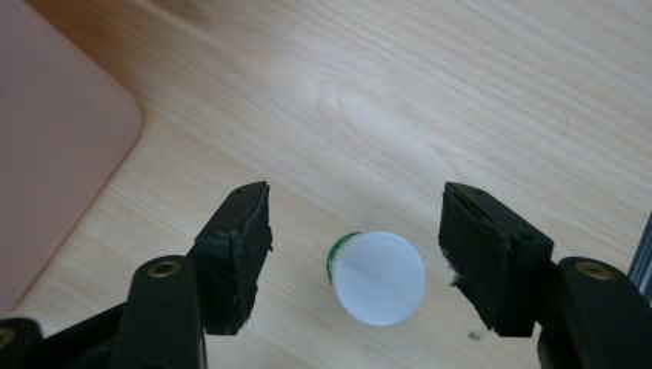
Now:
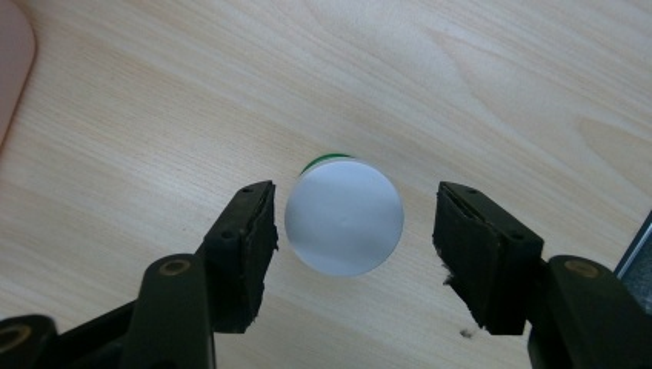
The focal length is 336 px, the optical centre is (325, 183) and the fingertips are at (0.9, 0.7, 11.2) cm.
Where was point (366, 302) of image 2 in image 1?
out of view
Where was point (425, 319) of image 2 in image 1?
out of view
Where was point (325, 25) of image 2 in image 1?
[359, 136]
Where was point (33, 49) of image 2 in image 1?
[137, 134]
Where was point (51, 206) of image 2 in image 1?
[114, 258]
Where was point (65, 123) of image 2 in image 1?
[145, 190]
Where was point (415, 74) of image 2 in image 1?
[425, 176]
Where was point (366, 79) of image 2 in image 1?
[388, 177]
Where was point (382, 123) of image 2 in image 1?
[398, 211]
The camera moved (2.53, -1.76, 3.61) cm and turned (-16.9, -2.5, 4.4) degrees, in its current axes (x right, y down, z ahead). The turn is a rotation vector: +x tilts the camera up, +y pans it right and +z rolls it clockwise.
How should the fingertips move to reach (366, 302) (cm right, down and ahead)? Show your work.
Same point in image 1: out of view, so can't triangulate
Depth by eye ~ 17.4 cm
Right of the camera = (x - centre x) * depth / focal length = (366 - 325) * 17.4 / 336 = 2.1 cm
Down from the camera = (y - centre y) * depth / focal length = (302 - 183) * 17.4 / 336 = 6.2 cm
From the fingertips = (right, down, depth) - fingertips = (2.1, 6.2, 17.4) - (0.9, 0.7, 11.2) = (1.2, 5.5, 6.2) cm
If I closed now, would that point be between the fingertips? no
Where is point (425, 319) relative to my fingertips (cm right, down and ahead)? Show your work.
Same point in image 1: out of view, so can't triangulate
Depth by eye ~ 17.5 cm
Right of the camera = (x - centre x) * depth / focal length = (425 - 325) * 17.5 / 336 = 5.2 cm
Down from the camera = (y - centre y) * depth / focal length = (319 - 183) * 17.5 / 336 = 7.1 cm
From the fingertips = (right, down, depth) - fingertips = (5.2, 7.1, 17.5) - (0.9, 0.7, 11.2) = (4.3, 6.4, 6.3) cm
If I closed now, would that point be between the fingertips? no
